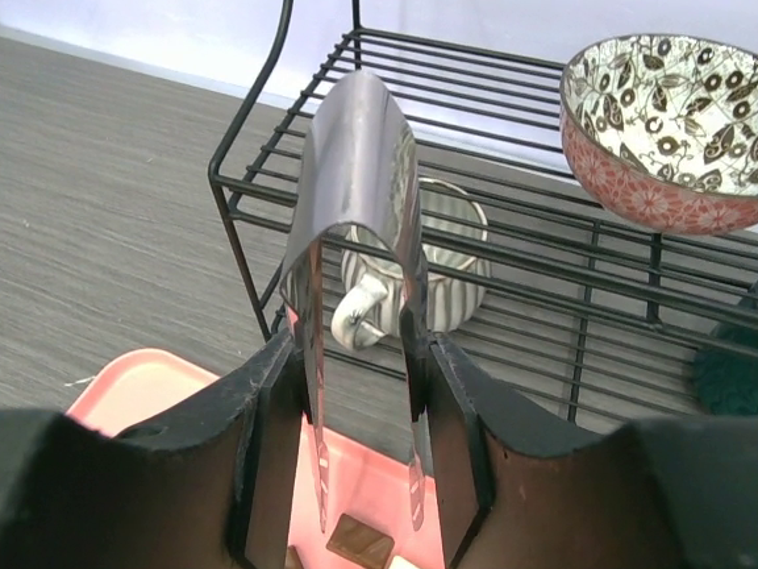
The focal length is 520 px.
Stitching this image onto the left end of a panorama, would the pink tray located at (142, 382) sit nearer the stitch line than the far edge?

No

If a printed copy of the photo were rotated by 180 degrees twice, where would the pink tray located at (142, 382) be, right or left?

Left

